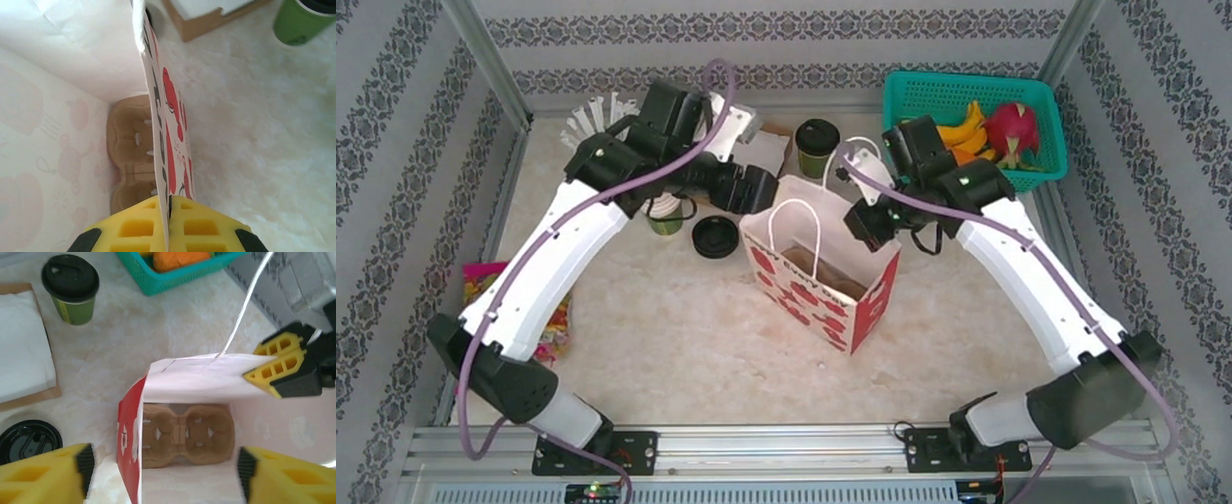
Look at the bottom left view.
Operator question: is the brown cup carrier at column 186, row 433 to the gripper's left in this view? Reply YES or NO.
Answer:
NO
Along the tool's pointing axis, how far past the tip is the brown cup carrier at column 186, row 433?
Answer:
Roughly 233 mm.
